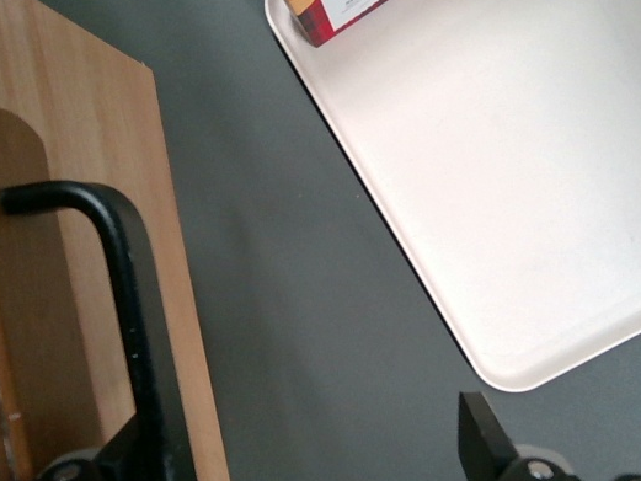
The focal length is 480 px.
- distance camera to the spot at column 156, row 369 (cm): 12.2
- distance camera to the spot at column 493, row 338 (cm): 37.3
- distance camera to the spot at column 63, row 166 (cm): 17.3
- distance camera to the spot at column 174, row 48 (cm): 39.4
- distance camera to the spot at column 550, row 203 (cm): 35.7
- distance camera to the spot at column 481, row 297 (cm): 37.1
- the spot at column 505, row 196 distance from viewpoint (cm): 36.2
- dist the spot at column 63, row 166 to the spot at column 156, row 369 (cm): 9.3
